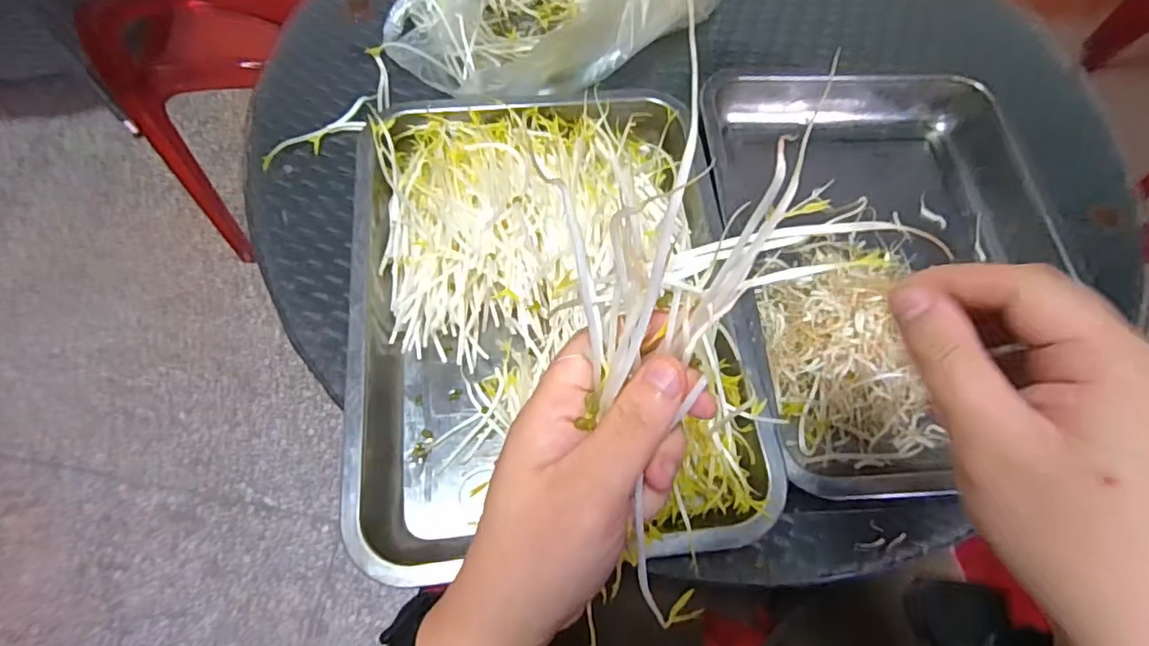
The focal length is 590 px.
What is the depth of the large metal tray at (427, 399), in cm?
40.6
